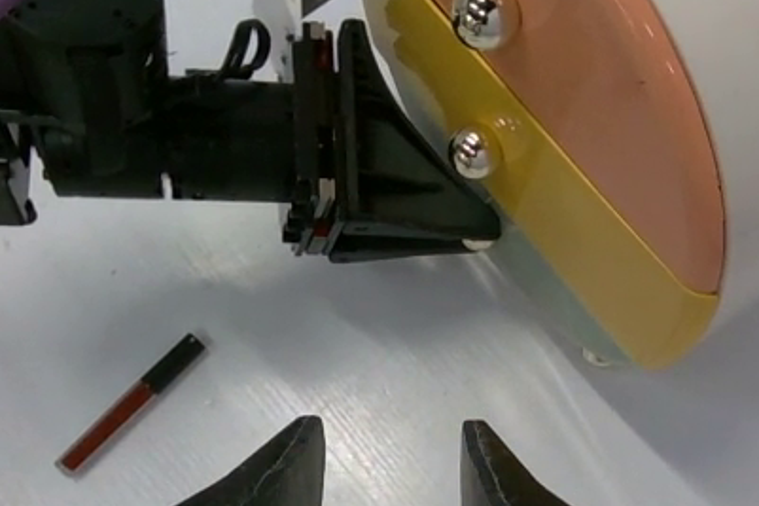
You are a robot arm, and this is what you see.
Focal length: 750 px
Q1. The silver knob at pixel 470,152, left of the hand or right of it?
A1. Right

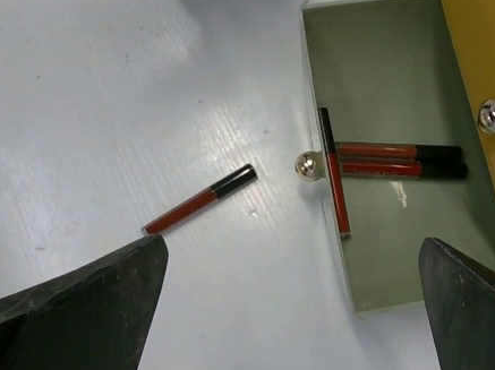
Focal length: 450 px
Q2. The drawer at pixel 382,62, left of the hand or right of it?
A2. Right

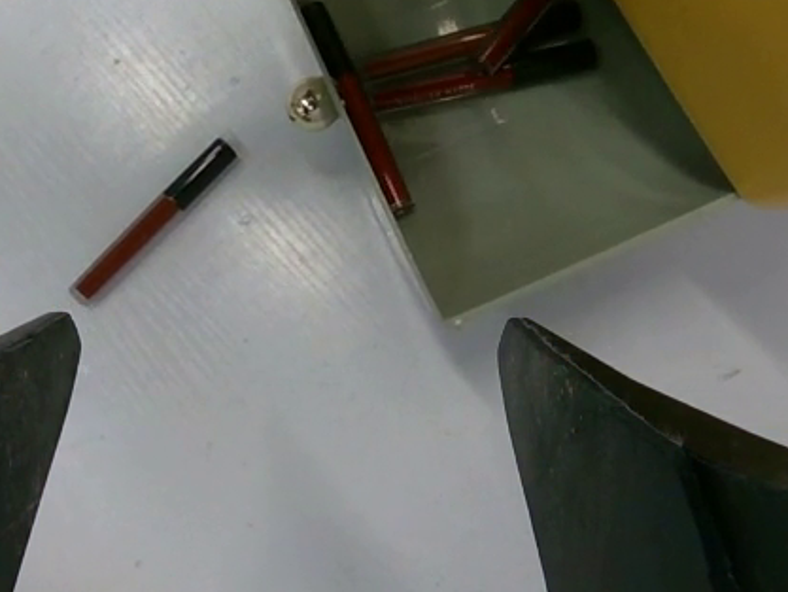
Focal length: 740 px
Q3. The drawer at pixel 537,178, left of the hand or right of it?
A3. Right

